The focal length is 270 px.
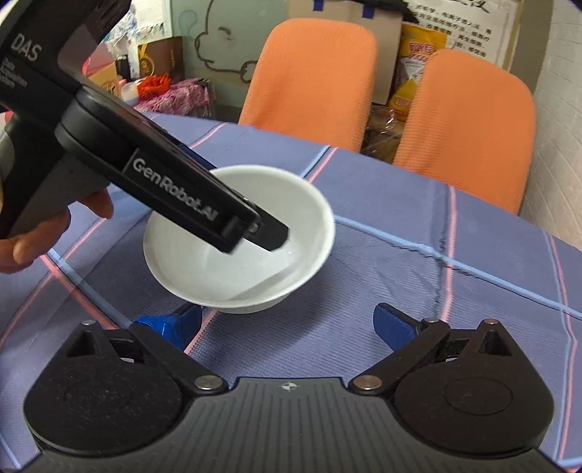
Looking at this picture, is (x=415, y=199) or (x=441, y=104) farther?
(x=441, y=104)

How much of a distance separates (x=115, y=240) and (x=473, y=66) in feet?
2.66

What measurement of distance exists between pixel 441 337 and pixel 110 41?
245.2 centimetres

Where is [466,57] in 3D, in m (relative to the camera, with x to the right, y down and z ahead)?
(0.451, -0.464, 0.472)

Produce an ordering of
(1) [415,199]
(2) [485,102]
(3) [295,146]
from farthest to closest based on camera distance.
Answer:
(2) [485,102] → (3) [295,146] → (1) [415,199]

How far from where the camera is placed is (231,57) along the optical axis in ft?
3.97

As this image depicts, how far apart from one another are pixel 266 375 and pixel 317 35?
2.499 ft

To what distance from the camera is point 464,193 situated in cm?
26.6

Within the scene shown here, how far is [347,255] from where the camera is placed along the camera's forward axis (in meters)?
0.20

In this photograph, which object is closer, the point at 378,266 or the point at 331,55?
the point at 378,266

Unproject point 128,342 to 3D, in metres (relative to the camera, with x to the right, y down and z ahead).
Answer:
(-0.054, 0.035, 0.074)

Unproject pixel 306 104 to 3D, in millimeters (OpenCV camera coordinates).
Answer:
(42, -364, 679)

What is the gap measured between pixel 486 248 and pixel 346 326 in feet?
0.54

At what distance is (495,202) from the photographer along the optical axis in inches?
23.28

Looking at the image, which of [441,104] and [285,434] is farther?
[441,104]

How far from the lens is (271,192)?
0.648 feet

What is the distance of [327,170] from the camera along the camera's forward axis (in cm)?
27.8

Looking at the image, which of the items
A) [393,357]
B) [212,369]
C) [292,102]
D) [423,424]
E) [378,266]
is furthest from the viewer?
[292,102]

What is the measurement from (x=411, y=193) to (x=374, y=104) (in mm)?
745

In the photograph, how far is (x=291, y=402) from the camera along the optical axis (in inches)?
1.95

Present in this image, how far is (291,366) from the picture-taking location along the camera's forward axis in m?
0.15

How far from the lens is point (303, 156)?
29.5 cm

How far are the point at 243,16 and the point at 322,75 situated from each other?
2.819ft
